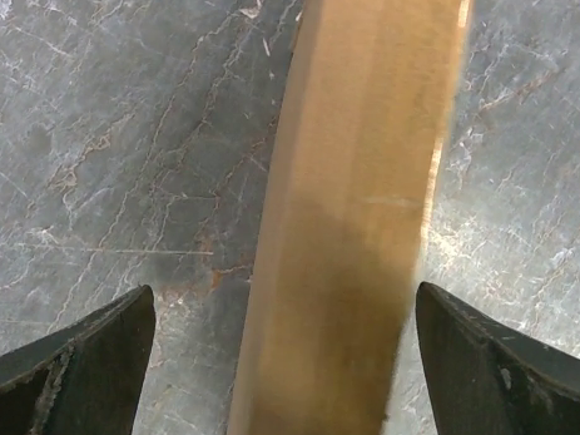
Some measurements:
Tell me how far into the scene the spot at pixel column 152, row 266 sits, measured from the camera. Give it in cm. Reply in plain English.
The spot at pixel column 152, row 266 is at a depth of 23.9 cm.
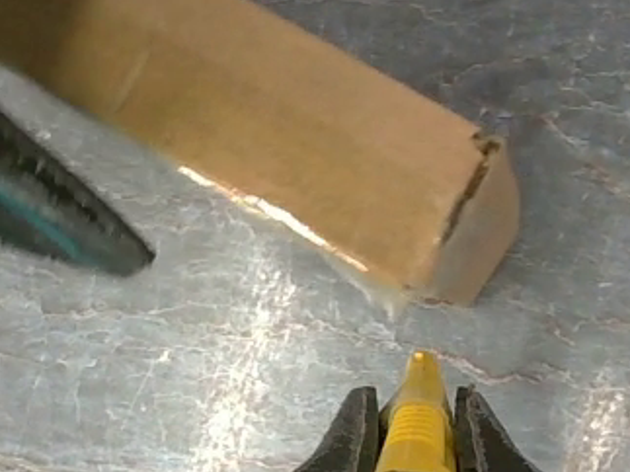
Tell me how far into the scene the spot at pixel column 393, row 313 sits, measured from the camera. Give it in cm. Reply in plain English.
The spot at pixel column 393, row 313 is at a depth of 26.4 cm.
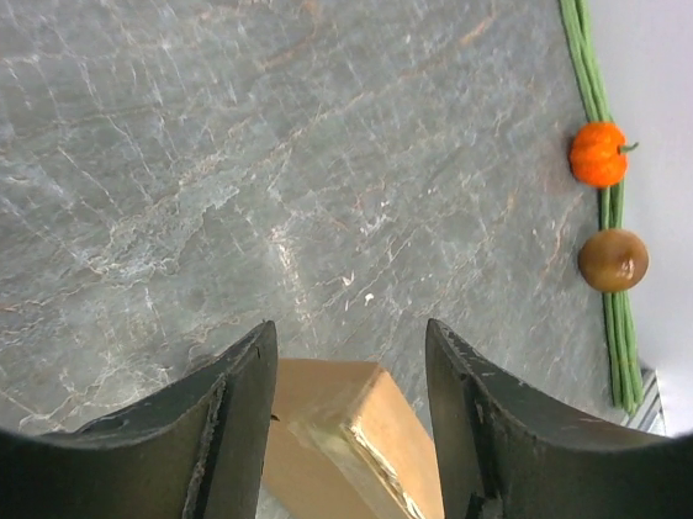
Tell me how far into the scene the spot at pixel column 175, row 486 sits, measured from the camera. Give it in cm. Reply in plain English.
The spot at pixel column 175, row 486 is at a depth of 6.5 cm.
